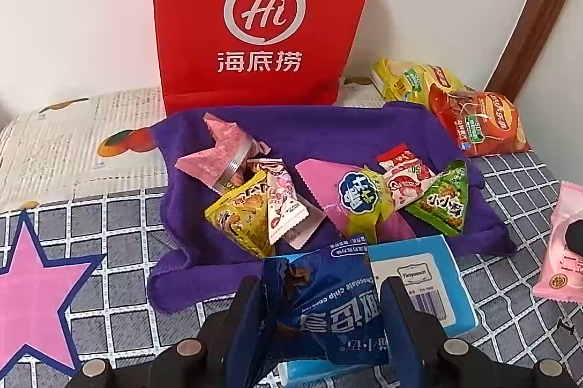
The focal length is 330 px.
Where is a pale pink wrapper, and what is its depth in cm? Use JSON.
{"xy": [219, 156], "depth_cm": 29.1}
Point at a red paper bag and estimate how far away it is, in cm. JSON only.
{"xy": [262, 6], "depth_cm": 28.6}
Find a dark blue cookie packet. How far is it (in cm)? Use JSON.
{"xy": [327, 311], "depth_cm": 11.5}
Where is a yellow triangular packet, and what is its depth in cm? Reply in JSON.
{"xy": [241, 214], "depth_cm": 25.6}
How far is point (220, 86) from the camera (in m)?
0.355
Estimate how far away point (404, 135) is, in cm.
42.7
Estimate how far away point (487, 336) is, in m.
0.280
